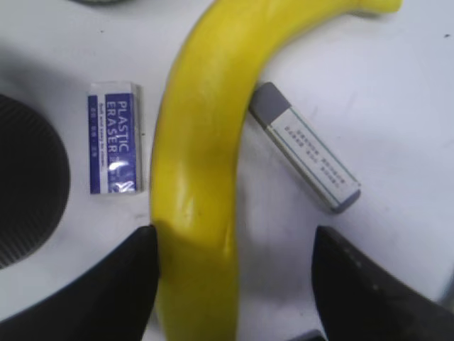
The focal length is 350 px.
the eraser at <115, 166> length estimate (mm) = 50
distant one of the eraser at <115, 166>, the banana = eraser
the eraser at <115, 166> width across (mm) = 21
